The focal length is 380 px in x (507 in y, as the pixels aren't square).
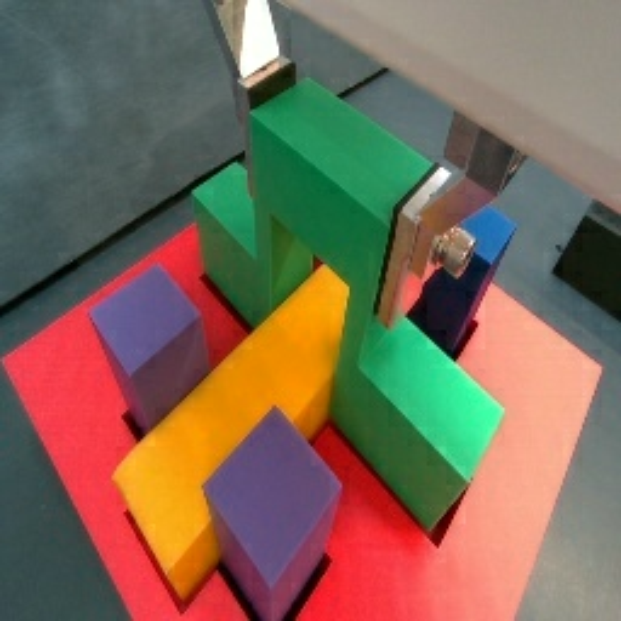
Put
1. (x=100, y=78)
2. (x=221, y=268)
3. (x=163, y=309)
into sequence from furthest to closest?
(x=100, y=78) → (x=221, y=268) → (x=163, y=309)

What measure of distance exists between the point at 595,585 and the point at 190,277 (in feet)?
0.847

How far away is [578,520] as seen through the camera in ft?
0.725

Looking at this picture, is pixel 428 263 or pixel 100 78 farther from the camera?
pixel 100 78

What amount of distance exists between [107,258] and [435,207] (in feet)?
0.920

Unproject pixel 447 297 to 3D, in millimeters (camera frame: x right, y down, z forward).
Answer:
(72, -6, 190)

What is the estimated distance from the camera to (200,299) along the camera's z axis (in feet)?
0.709

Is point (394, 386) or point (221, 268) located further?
point (221, 268)

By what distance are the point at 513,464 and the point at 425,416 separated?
7.1 centimetres

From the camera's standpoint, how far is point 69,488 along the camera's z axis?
0.159m

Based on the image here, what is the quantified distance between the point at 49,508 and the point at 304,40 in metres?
0.400

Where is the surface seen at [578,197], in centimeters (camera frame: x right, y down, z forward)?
(28.4, -8.9, 38.8)

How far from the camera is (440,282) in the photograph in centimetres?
18.9

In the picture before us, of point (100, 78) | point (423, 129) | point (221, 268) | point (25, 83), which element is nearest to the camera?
point (221, 268)

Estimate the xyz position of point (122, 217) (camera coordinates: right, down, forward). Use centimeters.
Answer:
(-14.9, -5.9, 31.1)

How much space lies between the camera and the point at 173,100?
0.334 meters

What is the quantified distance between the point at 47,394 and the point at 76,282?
128 mm

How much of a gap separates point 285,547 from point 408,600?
73 mm

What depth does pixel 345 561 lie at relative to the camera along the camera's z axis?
6.01 inches

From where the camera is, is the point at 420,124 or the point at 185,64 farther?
the point at 420,124

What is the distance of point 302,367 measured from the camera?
16.1cm

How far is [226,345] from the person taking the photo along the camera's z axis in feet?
0.661

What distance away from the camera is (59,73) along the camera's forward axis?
0.283 metres
